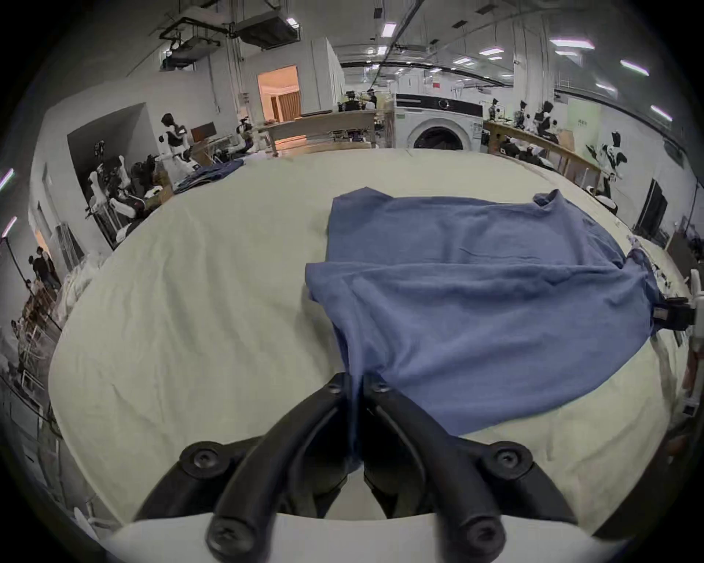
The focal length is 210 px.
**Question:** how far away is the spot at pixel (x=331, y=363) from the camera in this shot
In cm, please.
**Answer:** 15.1 cm

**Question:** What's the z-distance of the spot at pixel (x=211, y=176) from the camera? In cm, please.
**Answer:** 61.2 cm

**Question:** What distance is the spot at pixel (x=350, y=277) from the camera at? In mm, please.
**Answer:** 208 mm

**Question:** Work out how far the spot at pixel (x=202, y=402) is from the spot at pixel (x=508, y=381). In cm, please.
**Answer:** 25.9 cm

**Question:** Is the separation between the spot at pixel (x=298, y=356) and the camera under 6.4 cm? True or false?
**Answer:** false

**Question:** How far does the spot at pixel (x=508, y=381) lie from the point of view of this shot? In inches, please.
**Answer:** 5.3 in

